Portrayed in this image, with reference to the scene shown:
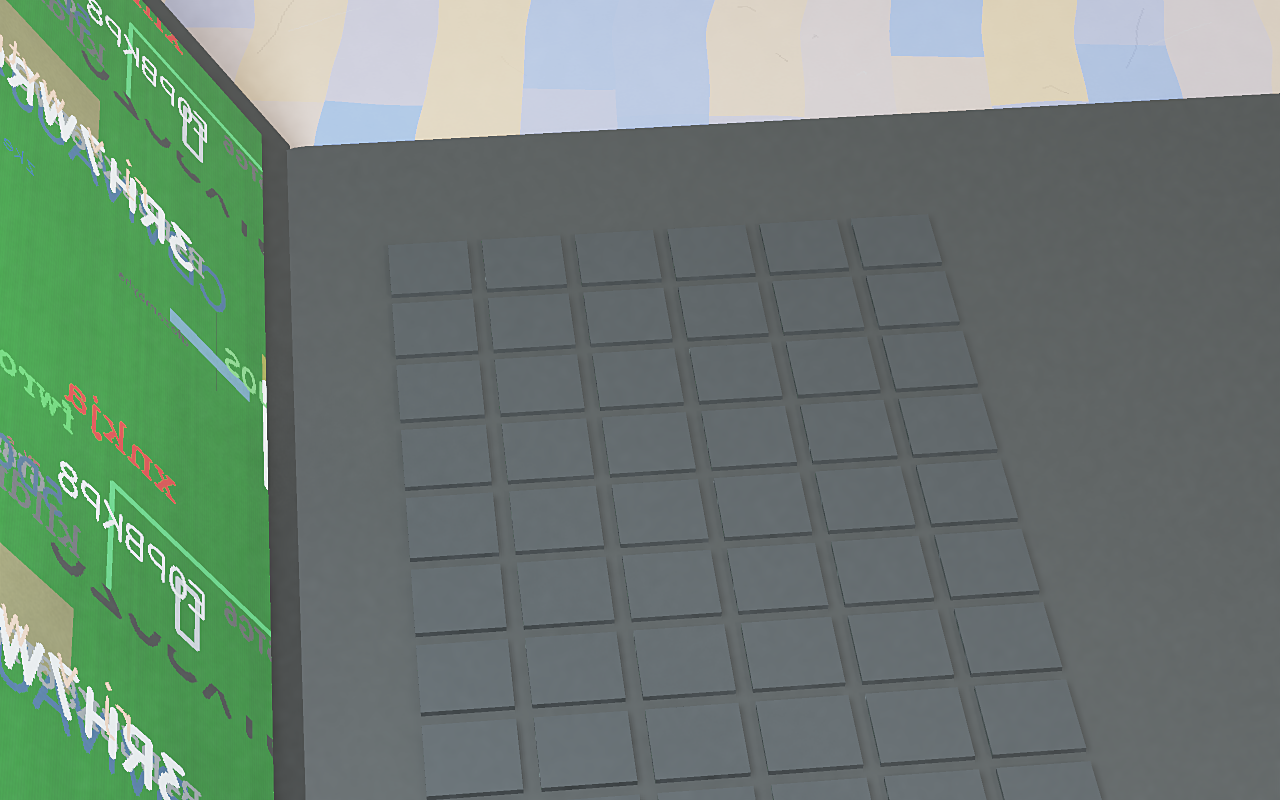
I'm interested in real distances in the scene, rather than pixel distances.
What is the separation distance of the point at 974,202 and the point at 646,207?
6.8cm

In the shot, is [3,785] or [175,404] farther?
[175,404]

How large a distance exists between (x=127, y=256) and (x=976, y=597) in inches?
6.41

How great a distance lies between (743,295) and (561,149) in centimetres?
6.2

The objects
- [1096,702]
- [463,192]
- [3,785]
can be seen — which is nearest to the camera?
[3,785]

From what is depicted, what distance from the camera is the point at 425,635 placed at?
20.51 inches

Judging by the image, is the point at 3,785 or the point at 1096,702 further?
the point at 1096,702

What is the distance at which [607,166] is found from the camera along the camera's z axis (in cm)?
62.7

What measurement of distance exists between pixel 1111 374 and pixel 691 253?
88 mm

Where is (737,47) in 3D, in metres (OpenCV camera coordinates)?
(0.022, -0.081, 0.682)

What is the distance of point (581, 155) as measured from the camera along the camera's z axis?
2.065 ft

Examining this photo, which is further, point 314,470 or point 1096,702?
point 314,470

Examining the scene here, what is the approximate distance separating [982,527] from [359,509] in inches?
4.49

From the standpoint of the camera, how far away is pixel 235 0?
2.279 ft

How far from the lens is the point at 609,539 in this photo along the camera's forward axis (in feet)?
1.772

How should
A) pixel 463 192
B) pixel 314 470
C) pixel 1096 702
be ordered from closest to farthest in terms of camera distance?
pixel 1096 702, pixel 314 470, pixel 463 192

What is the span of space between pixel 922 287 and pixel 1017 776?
13.1 centimetres

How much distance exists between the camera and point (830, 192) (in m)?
0.620

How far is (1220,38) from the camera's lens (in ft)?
2.253

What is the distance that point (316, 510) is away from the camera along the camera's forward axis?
545 mm

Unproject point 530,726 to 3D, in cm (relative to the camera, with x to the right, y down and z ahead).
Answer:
(-1.9, 5.5, 50.5)

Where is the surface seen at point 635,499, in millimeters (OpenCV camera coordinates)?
(-1, 18, 547)

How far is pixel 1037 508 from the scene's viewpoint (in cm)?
54.8
